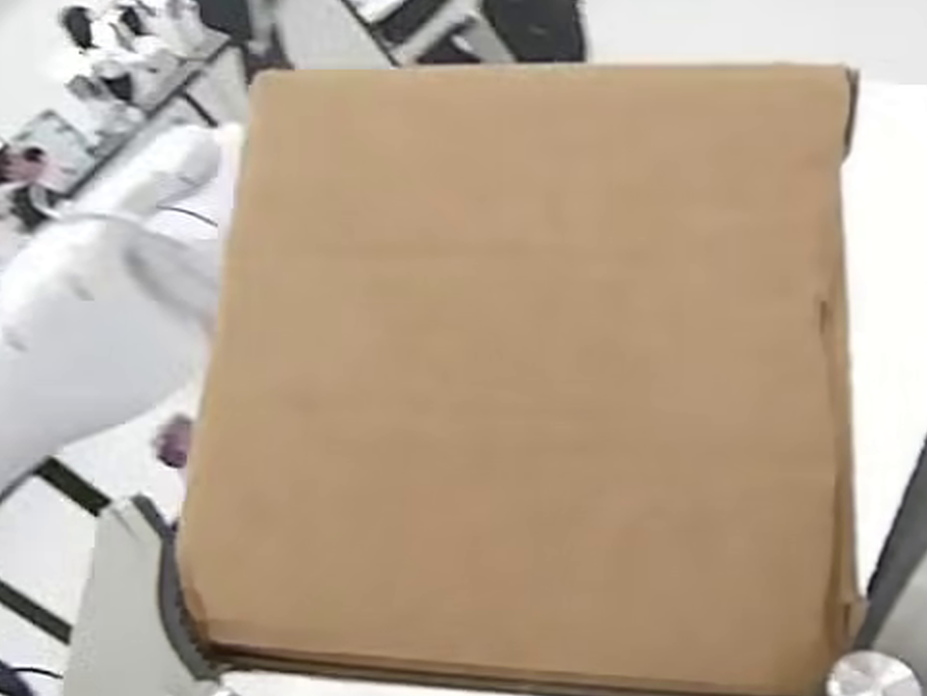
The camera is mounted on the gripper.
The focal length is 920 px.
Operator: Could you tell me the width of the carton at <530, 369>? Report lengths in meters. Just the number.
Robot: 0.080
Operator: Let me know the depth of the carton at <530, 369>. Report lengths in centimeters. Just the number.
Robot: 11.2
